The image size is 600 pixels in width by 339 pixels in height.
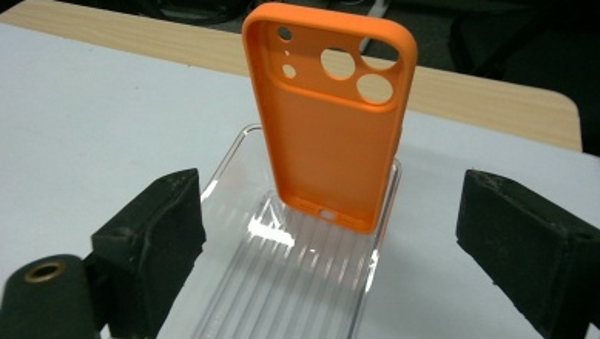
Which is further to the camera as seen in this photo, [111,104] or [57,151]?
[111,104]

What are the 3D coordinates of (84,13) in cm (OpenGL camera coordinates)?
(-33.4, 24.3, -51.2)

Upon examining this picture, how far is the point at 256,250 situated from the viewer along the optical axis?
0.786 ft

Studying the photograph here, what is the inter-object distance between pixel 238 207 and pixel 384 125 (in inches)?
5.67

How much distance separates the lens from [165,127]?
323 millimetres

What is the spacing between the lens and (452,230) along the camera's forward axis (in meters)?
0.239

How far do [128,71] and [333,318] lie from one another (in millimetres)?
343

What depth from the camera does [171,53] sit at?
0.430 meters

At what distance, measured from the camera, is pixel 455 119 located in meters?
0.327

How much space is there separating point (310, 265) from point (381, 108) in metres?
0.123

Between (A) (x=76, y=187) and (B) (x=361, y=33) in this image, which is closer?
(B) (x=361, y=33)

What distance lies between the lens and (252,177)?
0.916 ft

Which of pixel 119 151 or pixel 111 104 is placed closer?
pixel 119 151

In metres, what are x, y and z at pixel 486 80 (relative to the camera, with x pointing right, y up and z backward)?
(0.200, 0.095, -0.357)

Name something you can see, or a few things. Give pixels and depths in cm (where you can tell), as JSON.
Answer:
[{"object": "orange phone case", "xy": [329, 127], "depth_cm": 18.0}, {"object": "long clear plastic tray", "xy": [283, 288]}]

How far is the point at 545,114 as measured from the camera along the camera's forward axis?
1.059ft

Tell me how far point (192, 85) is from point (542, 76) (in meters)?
0.638

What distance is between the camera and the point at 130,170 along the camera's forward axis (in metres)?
0.295
